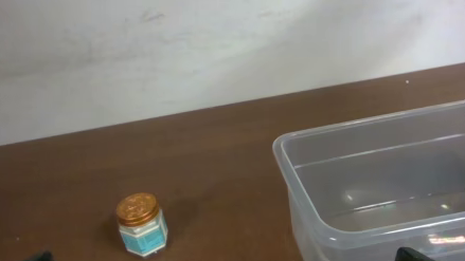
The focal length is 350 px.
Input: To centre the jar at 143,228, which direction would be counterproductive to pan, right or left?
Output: Right
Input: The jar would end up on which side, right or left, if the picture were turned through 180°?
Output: Right
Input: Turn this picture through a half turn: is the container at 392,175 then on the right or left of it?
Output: Left
